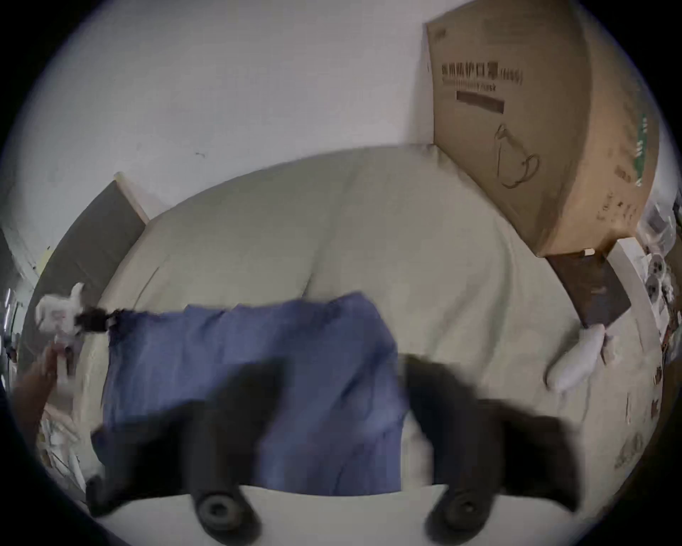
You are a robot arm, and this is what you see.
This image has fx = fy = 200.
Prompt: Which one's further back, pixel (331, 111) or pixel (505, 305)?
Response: pixel (331, 111)

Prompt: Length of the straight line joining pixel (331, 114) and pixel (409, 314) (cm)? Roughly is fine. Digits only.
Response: 68

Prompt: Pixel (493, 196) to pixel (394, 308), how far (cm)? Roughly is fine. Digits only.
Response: 36

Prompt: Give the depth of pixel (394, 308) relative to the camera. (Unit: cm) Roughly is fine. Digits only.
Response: 23

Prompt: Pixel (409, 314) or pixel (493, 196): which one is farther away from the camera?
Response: pixel (493, 196)

